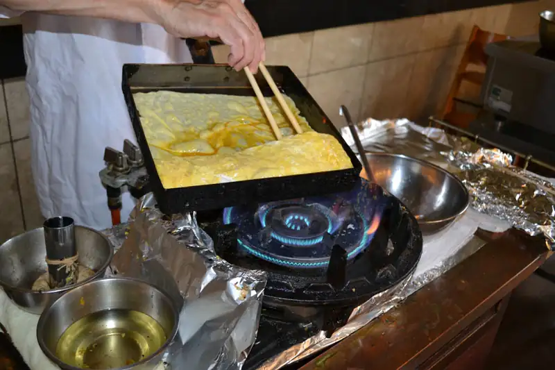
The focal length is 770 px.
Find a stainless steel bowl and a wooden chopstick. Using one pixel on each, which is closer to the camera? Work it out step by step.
Stainless steel bowl: at (421, 189), depth ≈ 123.2 cm
Wooden chopstick: at (263, 103), depth ≈ 108.0 cm
Compare the depths: 108.0 < 123.2
Answer: wooden chopstick
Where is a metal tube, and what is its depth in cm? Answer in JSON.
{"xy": [59, 246], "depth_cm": 92.3}
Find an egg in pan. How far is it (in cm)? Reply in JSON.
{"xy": [229, 139], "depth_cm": 106.3}
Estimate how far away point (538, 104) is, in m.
1.55
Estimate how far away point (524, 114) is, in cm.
158.4
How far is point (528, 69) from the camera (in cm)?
155.0
